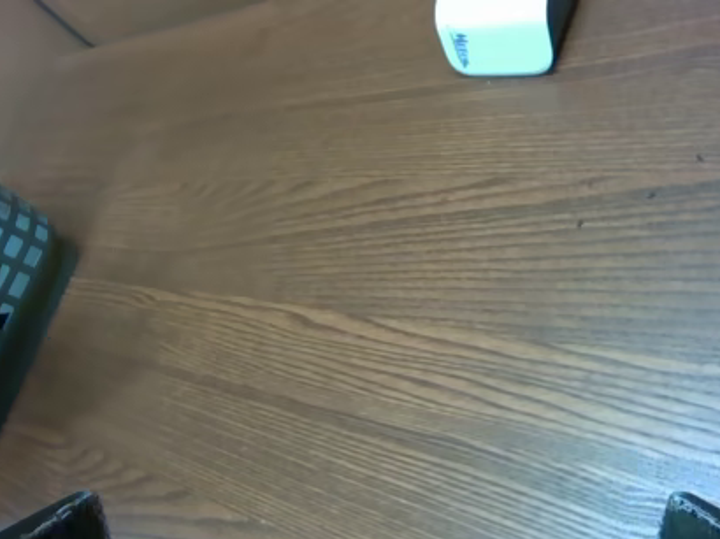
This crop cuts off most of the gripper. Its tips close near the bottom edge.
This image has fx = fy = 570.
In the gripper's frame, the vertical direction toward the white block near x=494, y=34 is up.
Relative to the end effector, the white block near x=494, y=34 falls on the right.
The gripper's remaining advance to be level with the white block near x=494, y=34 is 392 mm.
